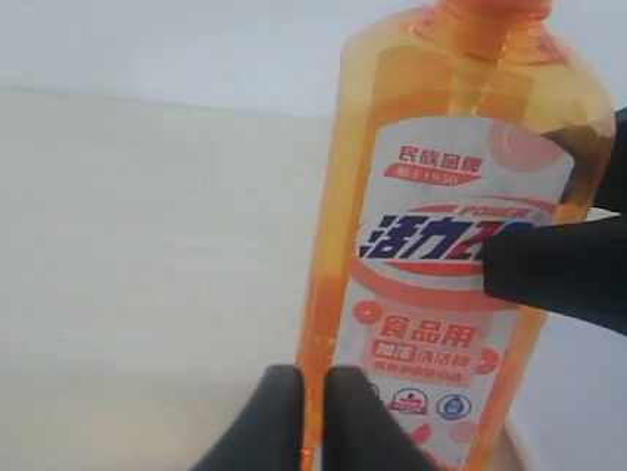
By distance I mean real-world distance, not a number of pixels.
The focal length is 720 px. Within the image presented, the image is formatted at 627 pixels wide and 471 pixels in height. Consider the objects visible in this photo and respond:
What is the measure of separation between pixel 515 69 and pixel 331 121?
1.700 ft

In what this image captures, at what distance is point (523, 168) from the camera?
0.670 ft

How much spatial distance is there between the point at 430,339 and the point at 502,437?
0.161 meters

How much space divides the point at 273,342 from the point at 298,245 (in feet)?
0.361

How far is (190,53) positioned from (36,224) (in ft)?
0.816

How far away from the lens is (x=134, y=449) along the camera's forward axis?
34.3 centimetres

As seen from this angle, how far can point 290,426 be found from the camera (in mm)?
94

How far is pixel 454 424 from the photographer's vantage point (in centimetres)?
26.4

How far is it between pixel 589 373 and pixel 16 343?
0.325m

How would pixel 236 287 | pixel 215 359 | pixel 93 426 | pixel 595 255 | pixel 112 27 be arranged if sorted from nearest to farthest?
pixel 595 255 → pixel 93 426 → pixel 215 359 → pixel 236 287 → pixel 112 27

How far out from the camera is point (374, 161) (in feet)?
0.685

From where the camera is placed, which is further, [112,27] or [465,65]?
[112,27]

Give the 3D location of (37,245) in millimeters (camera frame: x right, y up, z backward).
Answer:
(-179, -6, -475)

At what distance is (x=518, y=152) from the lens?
202mm

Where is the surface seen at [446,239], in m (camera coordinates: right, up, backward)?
(0.040, -0.001, -0.217)

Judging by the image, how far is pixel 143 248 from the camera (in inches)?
19.20

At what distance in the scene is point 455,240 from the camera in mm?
217

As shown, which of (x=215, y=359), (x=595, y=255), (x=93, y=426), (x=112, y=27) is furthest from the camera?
(x=112, y=27)

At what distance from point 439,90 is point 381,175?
29 millimetres

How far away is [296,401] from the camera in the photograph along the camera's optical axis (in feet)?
0.333

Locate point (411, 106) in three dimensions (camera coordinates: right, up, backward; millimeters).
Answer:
(27, 35, -200)

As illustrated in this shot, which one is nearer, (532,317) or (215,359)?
(532,317)
